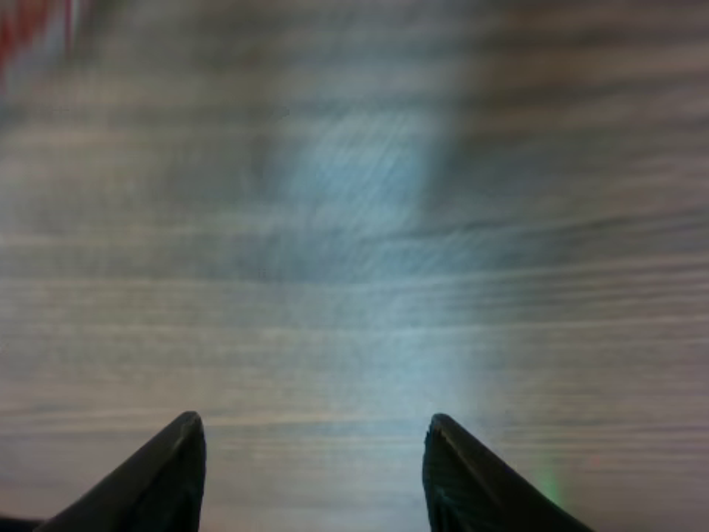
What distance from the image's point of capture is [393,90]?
85 mm

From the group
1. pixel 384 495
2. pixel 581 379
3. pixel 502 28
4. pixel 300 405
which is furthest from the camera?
pixel 384 495

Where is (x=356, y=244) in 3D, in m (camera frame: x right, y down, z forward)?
(0.000, -0.005, 0.113)

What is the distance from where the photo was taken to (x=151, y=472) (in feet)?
0.218

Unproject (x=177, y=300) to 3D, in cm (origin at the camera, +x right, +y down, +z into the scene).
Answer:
(-5.1, 1.0, 13.4)

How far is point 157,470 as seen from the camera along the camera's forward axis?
0.068 m

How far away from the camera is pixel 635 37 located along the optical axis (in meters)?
0.077

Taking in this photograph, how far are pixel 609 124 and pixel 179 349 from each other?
0.433 ft

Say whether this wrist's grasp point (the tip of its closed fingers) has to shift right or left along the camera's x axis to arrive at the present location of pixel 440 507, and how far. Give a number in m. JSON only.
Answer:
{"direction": "right", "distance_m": 0.024}

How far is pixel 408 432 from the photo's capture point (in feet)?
0.609

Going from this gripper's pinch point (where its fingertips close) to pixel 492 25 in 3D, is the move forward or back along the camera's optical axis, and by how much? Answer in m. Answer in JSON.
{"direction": "back", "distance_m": 0.018}

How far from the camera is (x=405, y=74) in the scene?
83 mm

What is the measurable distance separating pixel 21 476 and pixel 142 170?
0.283m

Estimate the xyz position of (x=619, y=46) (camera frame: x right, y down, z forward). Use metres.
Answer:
(0.041, -0.034, 0.078)

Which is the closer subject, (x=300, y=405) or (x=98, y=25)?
(x=98, y=25)

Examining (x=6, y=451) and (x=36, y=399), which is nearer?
(x=36, y=399)

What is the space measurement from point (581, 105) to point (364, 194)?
0.139 ft

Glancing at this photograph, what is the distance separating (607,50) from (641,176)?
0.028m

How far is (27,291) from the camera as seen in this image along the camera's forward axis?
0.136 metres

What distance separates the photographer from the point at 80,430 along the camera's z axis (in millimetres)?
213

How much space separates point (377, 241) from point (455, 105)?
0.121 feet

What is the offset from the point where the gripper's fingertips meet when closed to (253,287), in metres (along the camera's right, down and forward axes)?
(-0.019, -0.029, 0.033)

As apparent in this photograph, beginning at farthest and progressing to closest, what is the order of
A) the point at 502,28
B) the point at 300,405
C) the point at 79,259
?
the point at 300,405 > the point at 79,259 > the point at 502,28

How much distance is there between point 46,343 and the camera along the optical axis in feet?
0.515

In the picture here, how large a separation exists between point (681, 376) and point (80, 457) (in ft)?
0.872

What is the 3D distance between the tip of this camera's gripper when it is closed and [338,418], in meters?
0.091
